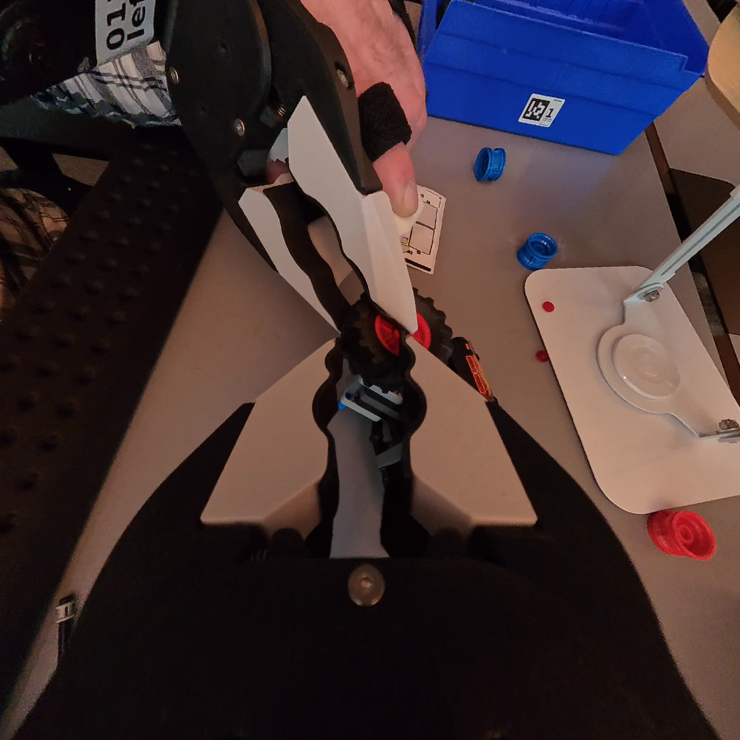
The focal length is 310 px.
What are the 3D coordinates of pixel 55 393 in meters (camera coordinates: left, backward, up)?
(0.198, -0.196, -0.015)

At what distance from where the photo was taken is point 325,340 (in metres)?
0.257

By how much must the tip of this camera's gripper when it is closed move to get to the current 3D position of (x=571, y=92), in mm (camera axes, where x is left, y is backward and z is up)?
(-225, -195, 296)

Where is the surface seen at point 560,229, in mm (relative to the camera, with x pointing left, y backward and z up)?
(-211, -344, 156)

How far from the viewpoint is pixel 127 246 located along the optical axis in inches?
9.47

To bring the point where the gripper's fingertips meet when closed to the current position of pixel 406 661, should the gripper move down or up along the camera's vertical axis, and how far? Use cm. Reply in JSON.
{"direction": "down", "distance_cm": 5.4}

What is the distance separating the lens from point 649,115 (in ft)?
1.181

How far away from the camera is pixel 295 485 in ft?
0.226

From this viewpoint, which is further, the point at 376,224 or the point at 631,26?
the point at 631,26

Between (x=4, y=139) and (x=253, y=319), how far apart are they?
475 millimetres

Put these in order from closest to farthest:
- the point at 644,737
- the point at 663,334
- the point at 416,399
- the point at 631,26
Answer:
the point at 644,737, the point at 416,399, the point at 663,334, the point at 631,26

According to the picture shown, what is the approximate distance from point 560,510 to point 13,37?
0.186 m

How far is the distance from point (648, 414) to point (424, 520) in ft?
0.977

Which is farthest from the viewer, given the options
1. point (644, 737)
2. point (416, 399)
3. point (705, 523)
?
point (705, 523)

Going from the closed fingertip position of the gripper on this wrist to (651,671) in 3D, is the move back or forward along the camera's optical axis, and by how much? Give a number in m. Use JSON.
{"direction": "back", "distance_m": 0.108}

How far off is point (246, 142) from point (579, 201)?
0.390m

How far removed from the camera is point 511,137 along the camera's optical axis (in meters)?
0.396

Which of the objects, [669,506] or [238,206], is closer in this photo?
[238,206]

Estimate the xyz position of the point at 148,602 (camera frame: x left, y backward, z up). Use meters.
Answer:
(0.036, -0.050, -0.038)

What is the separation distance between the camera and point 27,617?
164 millimetres

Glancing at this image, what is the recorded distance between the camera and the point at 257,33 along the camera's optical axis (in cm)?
10.8

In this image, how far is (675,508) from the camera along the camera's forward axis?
9.53 inches

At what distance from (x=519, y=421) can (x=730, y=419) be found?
0.167m

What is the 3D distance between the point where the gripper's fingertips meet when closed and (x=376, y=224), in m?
0.051

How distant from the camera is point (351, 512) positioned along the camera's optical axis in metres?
0.212

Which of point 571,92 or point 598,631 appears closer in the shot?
point 598,631
